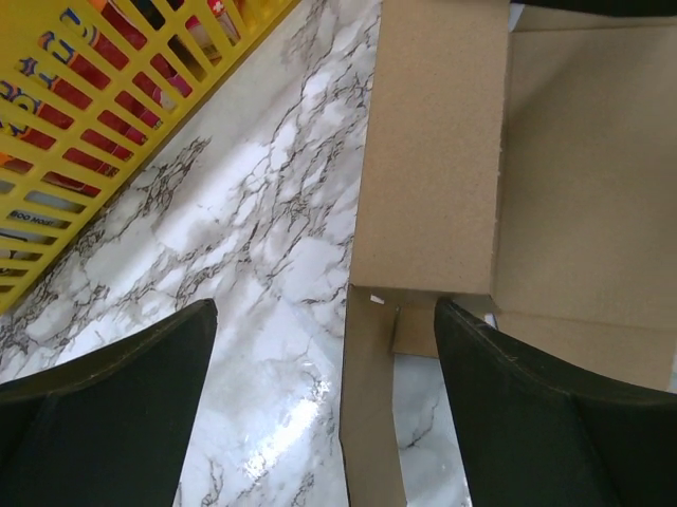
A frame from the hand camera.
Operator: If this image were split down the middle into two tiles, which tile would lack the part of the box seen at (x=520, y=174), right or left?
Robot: Left.
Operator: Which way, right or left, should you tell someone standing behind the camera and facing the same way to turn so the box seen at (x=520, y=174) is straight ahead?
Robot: Right.
